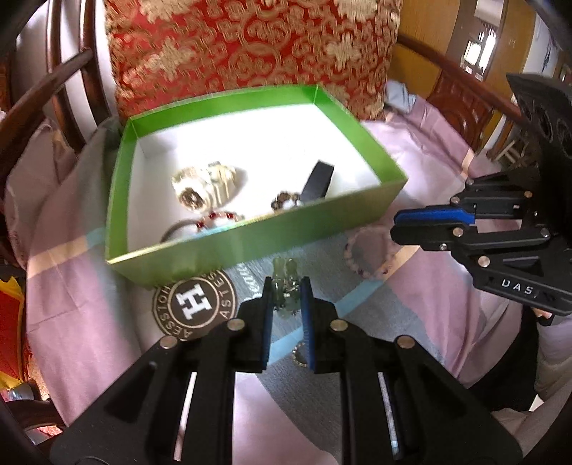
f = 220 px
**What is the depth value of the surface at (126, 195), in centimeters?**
18.0 cm.

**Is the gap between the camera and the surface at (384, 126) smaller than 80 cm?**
Yes.

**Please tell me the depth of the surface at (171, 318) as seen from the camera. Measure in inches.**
6.6 in.

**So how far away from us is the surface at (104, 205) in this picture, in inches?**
6.4 in.

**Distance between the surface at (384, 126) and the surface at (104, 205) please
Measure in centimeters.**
46.2 cm.

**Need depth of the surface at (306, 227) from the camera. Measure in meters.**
0.193 m.

